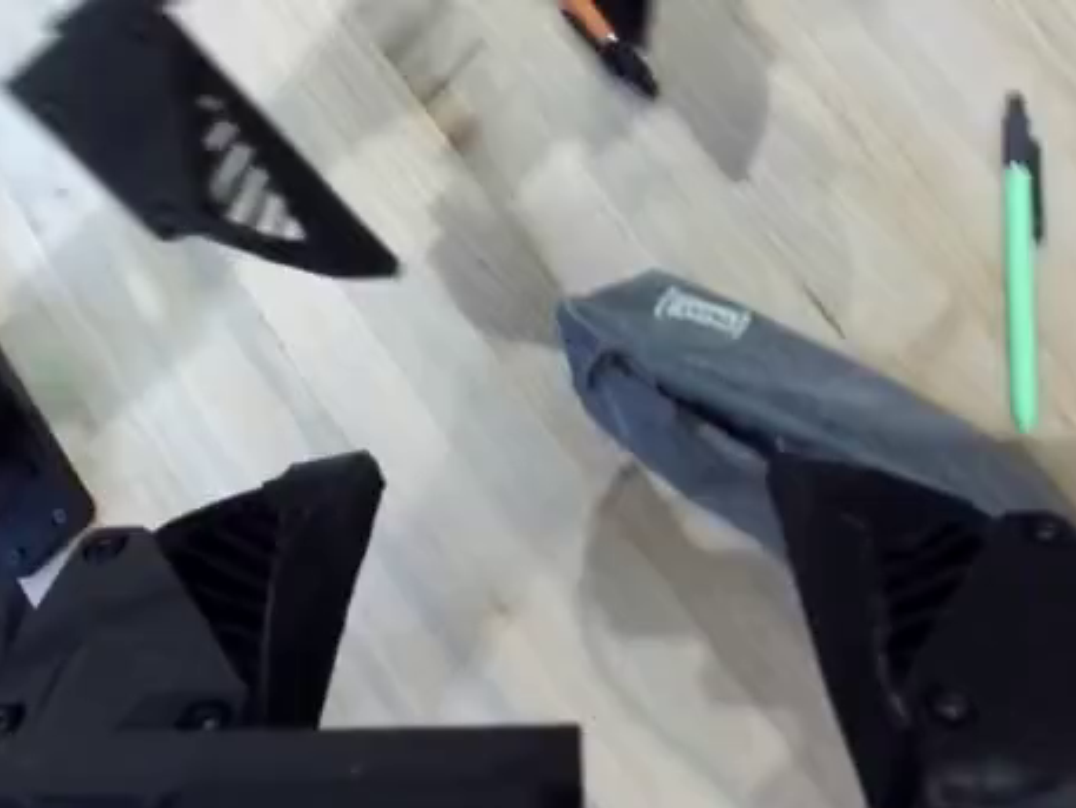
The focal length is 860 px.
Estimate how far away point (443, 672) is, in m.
0.437
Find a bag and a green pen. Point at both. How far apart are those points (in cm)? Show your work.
Bag: at (794, 413), depth ~ 30.3 cm
Green pen: at (1020, 236), depth ~ 36.2 cm
Gap across the image ~ 13.3 cm
Depth gap = 36.2 - 30.3 = 5.9 cm
Distance = sqrt(gap across the image**2 + depth gap**2) = sqrt(13.3**2 + 5.9**2) = 14.5 cm
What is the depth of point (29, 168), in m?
0.511
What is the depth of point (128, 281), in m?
0.491
